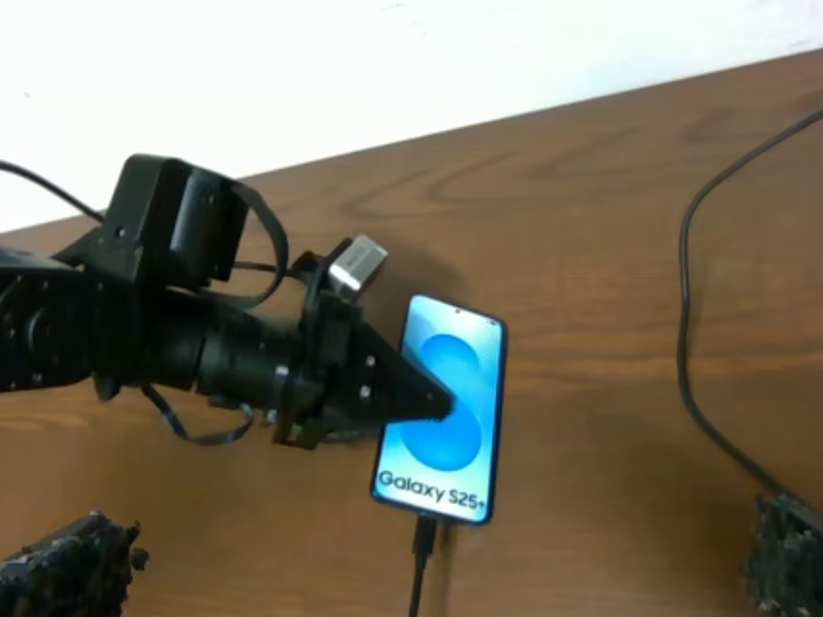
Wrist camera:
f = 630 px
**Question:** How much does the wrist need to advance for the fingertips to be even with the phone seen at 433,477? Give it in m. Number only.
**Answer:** 0.249

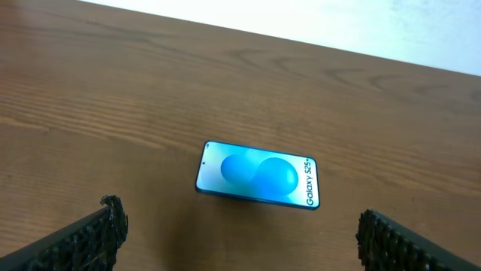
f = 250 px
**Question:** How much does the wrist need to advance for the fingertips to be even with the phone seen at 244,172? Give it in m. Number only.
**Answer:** 0.192

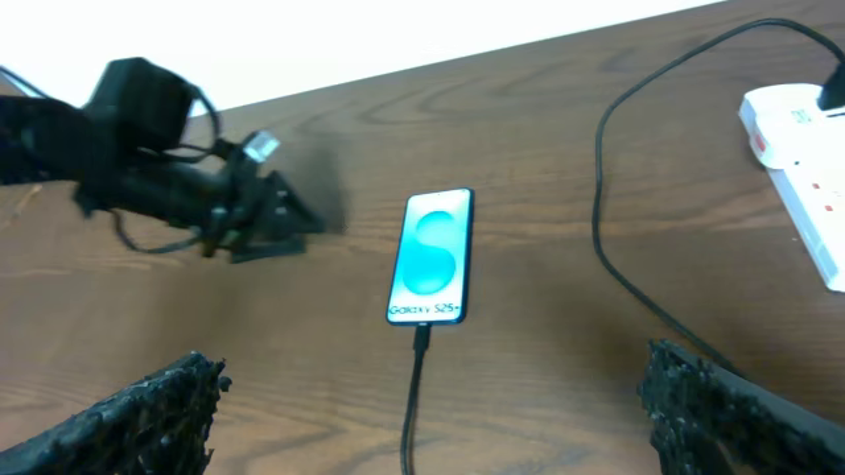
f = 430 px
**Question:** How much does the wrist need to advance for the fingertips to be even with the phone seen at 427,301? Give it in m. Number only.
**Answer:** 0.267

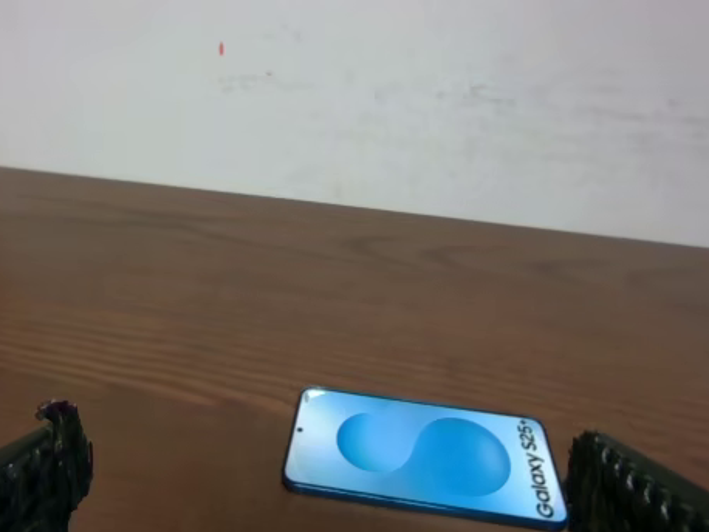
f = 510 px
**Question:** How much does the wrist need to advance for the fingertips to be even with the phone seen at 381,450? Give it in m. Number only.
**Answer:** 0.150

